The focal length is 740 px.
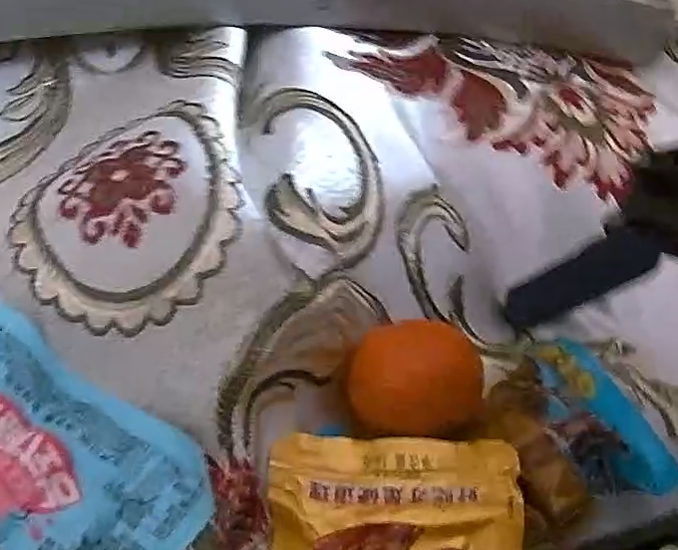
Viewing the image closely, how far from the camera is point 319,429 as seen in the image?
18.8 centimetres

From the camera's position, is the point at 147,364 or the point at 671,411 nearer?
the point at 147,364

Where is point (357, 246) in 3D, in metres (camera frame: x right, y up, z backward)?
(0.005, 0.008, -0.215)

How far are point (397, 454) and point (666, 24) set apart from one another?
0.275 m

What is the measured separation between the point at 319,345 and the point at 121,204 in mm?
64

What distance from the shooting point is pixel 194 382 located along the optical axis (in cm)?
17.3

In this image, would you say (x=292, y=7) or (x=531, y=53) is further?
(x=531, y=53)

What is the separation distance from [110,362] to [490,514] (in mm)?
98

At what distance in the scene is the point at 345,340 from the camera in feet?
0.645

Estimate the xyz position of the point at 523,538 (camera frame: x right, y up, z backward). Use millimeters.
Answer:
(44, -60, -161)

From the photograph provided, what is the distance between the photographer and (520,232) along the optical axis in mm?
252

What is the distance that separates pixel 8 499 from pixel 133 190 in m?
0.087

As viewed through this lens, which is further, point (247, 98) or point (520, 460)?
point (247, 98)

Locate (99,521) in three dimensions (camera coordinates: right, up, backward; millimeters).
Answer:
(-52, -52, -146)

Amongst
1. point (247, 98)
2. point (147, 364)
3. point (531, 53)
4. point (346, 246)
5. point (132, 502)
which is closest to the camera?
point (132, 502)

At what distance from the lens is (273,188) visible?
0.213 metres

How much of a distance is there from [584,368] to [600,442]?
30 millimetres

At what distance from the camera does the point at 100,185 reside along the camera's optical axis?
0.637ft

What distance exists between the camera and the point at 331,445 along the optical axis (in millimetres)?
177

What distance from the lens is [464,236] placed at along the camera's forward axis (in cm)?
23.9

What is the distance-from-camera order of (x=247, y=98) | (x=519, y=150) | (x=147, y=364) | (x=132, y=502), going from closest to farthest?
(x=132, y=502)
(x=147, y=364)
(x=247, y=98)
(x=519, y=150)

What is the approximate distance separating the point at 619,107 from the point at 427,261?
128 millimetres

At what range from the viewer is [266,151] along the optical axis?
222 mm
